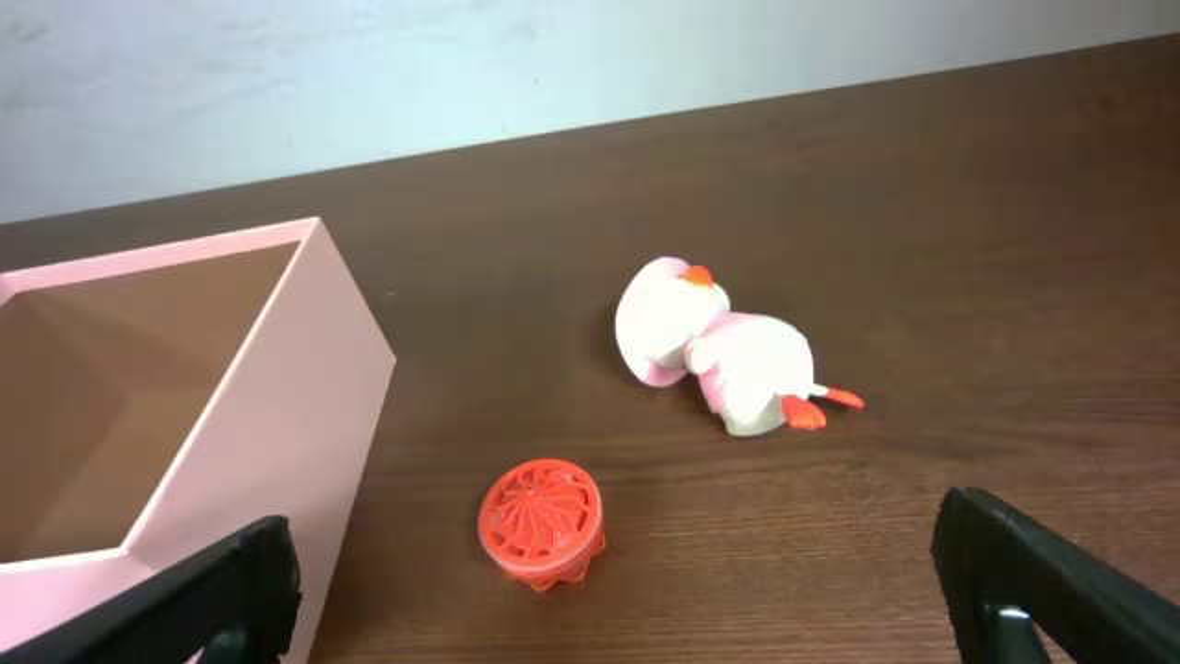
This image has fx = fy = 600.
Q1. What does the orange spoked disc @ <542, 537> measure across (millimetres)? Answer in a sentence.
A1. In reality, the orange spoked disc @ <542, 537> is 51 millimetres wide.

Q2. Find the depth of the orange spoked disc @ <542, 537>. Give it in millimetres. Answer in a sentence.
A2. Measured from the camera, the orange spoked disc @ <542, 537> is 240 millimetres away.

